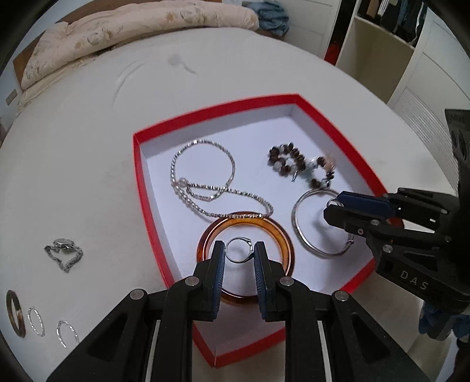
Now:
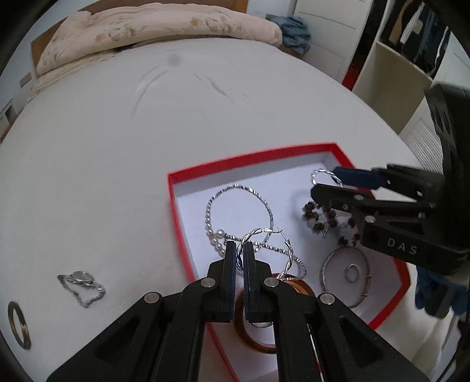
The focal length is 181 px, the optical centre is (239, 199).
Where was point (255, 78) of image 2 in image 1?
[227, 57]
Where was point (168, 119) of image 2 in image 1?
[143, 100]
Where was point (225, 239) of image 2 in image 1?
[188, 188]
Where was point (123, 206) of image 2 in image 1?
[101, 174]
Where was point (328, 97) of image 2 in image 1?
[302, 67]
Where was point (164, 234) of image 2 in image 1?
[135, 190]
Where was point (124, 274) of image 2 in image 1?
[99, 232]
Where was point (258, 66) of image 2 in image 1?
[231, 48]
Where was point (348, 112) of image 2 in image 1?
[324, 78]
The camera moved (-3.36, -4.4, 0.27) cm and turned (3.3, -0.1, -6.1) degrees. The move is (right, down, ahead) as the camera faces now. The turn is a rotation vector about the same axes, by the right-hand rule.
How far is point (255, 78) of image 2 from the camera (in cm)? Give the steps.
In image 1: (227, 57)
Lens distortion: too large to triangulate
Estimated depth ≈ 38.7 cm
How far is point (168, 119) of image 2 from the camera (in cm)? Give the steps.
In image 1: (143, 100)
Lens distortion: too large to triangulate
Estimated depth ≈ 25.2 cm
